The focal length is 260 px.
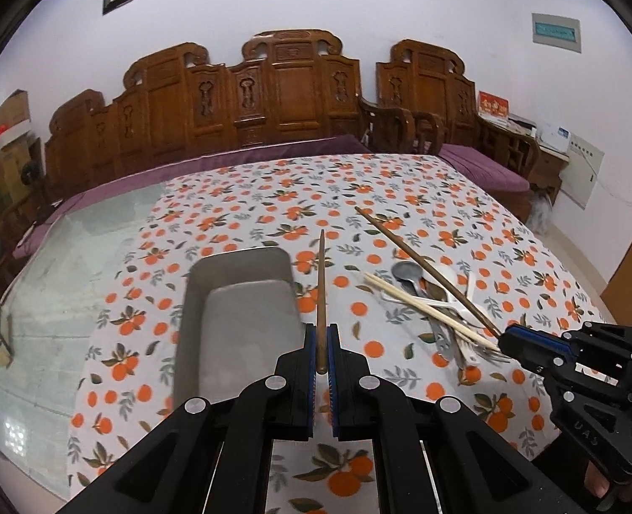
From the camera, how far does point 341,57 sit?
107.9 cm

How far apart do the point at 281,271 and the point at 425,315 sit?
189 millimetres

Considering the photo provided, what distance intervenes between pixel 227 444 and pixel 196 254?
0.378 meters

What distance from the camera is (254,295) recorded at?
317mm

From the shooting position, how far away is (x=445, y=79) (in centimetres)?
116.3

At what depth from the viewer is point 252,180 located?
597mm

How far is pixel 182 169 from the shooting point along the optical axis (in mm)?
1047

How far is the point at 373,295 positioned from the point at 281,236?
18.1 centimetres

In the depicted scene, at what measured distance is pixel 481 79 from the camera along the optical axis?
1156 mm

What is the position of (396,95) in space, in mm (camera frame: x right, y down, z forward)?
(449, -923, 1210)

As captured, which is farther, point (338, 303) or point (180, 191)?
point (180, 191)

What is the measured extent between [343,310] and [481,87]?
6.031 feet

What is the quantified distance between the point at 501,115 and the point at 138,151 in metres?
2.299

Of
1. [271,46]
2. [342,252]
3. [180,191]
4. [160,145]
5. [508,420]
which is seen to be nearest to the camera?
[508,420]

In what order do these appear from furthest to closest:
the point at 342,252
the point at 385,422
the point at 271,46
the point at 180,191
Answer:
the point at 271,46
the point at 180,191
the point at 342,252
the point at 385,422

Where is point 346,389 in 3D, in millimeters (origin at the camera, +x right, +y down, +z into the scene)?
(10, 44, 78)

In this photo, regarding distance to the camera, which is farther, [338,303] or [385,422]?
[338,303]

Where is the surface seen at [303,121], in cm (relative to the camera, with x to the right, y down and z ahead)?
(-6.9, -70.4, 121.2)

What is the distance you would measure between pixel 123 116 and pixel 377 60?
4.818 feet

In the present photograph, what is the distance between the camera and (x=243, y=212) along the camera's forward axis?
1.573 feet

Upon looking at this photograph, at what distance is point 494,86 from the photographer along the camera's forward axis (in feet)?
3.849

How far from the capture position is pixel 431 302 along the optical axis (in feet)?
0.951
